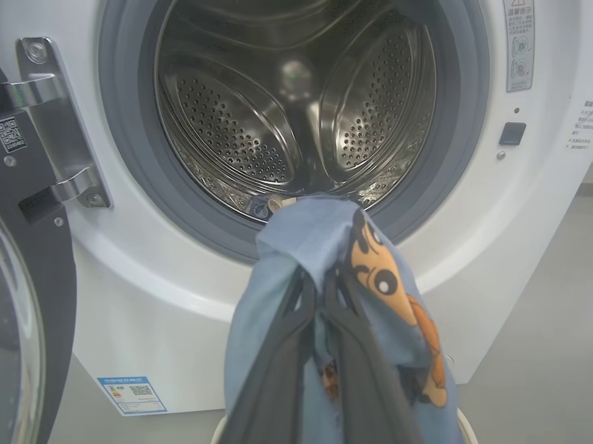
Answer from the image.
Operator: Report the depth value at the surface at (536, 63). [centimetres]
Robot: 24.7 cm
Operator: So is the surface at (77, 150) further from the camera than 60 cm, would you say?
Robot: no
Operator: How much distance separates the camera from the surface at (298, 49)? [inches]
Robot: 21.7 in
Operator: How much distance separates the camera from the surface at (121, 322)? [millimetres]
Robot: 358 mm
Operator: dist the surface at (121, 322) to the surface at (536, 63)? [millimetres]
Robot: 497 mm
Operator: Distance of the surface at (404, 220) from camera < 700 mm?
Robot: yes
